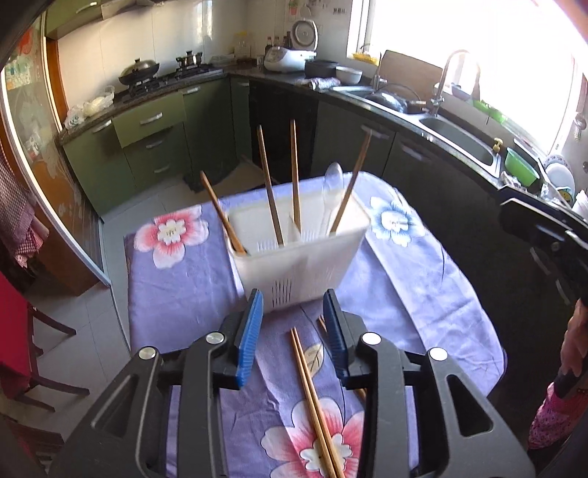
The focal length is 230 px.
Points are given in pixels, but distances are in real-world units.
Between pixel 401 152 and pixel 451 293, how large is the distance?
22.78 inches

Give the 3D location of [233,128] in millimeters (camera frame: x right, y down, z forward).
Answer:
(-475, -909, 1635)

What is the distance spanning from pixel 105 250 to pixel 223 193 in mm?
999

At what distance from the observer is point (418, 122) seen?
2.271 feet

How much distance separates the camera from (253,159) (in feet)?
5.449

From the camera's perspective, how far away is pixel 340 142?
3.049 ft

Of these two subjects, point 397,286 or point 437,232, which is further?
point 437,232

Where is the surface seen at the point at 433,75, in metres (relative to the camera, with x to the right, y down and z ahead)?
(0.755, -0.886, 0.790)

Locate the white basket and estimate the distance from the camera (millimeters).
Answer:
(300, 257), 217 millimeters

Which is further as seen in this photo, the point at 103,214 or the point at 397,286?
the point at 103,214

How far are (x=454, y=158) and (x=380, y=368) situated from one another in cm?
76.5

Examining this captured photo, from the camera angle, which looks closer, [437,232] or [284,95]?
[437,232]

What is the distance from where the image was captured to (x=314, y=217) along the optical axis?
0.264 meters

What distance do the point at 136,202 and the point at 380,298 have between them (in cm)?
184.0

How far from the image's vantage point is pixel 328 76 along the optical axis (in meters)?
0.999

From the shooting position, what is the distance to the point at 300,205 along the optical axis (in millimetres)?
248

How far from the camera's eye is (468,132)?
2.570ft

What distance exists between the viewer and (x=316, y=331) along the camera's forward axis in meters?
0.303
